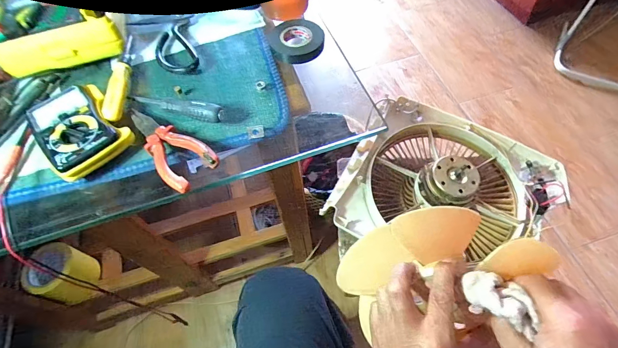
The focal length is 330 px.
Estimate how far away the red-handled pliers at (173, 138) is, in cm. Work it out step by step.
Edge pixels: (130, 109), (218, 164)
Physical span across the view ≈ 10.9 cm
Span in pixels = √((218 - 130)² + (164 - 109)²) = 104 px
Distance = focal length × physical span / span in pixels = 330 × 10.9 / 104 = 34.6 cm
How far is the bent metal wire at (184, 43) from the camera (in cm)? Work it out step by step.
Edge pixels: (180, 21), (181, 74)
Physical span across the view ≈ 7.0 cm
Span in pixels = √((181 - 180)² + (74 - 21)²) = 53 px
Distance = focal length × physical span / span in pixels = 330 × 7.0 / 53 = 43.6 cm
